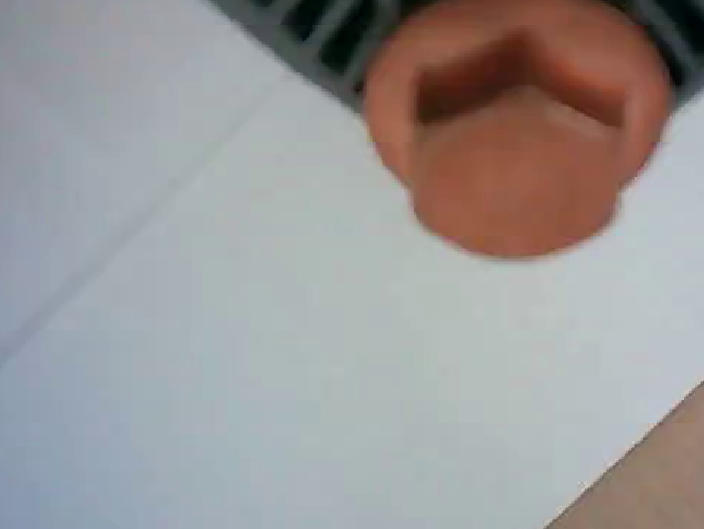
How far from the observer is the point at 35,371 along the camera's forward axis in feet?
0.928

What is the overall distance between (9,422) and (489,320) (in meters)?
0.213

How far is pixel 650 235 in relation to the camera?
314mm

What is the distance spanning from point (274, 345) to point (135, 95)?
0.430 feet

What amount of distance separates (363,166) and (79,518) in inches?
7.71

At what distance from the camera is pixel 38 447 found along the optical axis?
27.8 centimetres

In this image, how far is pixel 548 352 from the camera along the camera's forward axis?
0.303 m

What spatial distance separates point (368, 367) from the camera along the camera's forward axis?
29.5 cm

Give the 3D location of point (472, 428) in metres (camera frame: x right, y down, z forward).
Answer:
(0.053, 0.072, 0.295)

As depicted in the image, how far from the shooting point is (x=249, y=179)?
30.3cm

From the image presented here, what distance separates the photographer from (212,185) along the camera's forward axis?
0.302 m

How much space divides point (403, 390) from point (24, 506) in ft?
0.550

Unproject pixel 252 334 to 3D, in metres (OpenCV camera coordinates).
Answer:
(-0.044, 0.031, 0.293)

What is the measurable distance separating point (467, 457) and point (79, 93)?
23.9cm

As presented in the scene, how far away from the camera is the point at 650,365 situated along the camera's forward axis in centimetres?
30.6

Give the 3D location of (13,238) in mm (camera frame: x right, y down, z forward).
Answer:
(-150, -12, 291)

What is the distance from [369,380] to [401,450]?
1.31 inches

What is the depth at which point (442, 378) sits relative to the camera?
11.69 inches
